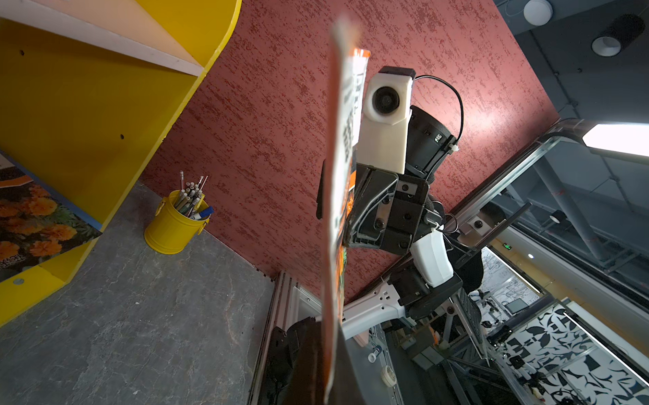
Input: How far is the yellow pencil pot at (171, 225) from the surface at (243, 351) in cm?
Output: Estimated: 30.9 centimeters.
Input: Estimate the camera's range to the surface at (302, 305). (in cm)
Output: Around 77.4 centimeters.
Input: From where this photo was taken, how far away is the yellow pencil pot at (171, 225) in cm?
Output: It's roughly 50.5 centimeters from the lens.
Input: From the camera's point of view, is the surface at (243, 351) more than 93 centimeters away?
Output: no
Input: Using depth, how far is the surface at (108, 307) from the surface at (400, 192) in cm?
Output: Close to 50.8 centimeters.
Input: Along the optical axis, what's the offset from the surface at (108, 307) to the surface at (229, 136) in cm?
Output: Roughly 25.8 centimeters farther from the camera.
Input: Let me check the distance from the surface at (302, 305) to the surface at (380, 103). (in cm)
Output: 71.7 centimeters or so.
